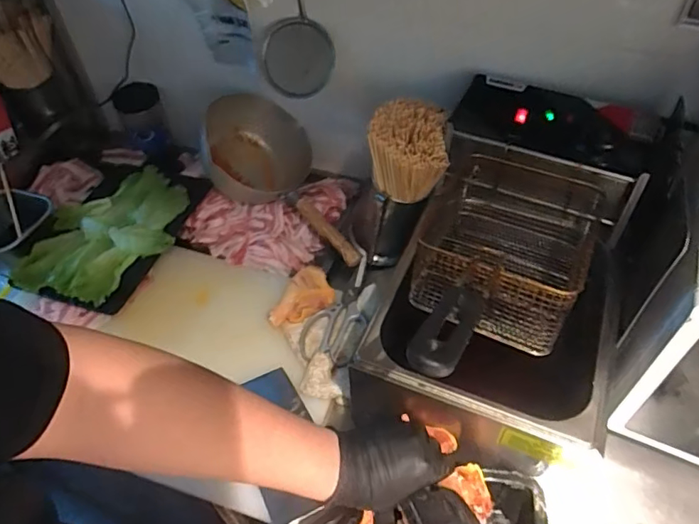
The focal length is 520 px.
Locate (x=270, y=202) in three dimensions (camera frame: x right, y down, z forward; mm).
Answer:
(-138, -104, 905)

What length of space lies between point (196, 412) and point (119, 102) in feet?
2.726

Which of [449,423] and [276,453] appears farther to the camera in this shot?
[449,423]

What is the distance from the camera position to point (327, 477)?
454mm

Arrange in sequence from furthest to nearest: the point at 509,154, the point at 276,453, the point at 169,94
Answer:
the point at 169,94 → the point at 509,154 → the point at 276,453

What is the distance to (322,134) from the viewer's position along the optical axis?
0.957 metres

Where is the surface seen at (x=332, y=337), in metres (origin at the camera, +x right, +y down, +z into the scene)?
(-0.025, 0.110, 0.754)

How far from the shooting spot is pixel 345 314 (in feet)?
2.550

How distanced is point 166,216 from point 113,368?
1.795ft

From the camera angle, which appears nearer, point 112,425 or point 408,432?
point 112,425

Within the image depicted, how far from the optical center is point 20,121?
1.051 m

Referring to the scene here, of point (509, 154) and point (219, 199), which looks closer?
point (509, 154)

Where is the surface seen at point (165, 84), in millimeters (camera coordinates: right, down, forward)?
(-348, -337, 983)

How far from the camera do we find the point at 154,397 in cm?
36.5

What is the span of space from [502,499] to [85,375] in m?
0.496

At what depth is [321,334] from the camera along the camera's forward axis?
0.756 meters

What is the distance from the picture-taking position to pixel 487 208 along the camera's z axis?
0.717 m

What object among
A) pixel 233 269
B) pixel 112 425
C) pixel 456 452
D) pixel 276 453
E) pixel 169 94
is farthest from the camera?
pixel 169 94

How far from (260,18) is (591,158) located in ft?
1.699

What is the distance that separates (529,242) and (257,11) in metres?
0.525

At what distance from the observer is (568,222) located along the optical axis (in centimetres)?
67.4

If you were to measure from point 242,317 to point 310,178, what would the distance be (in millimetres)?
330

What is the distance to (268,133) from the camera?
3.123ft
